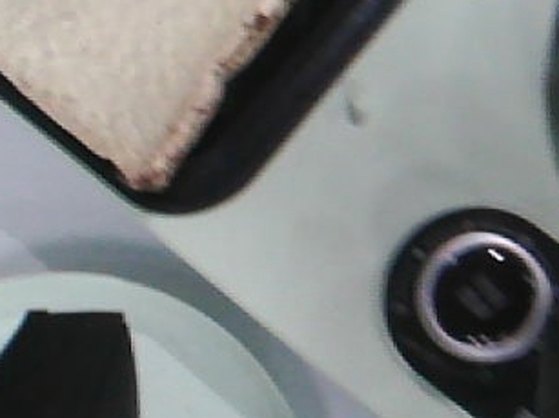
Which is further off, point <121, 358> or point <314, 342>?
point <314, 342>

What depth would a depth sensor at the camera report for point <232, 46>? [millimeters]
237

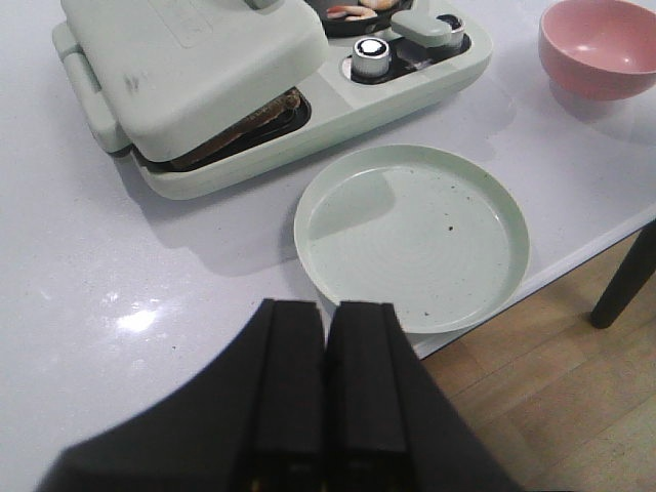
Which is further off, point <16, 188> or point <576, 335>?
point <576, 335>

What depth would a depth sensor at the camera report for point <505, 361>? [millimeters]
1155

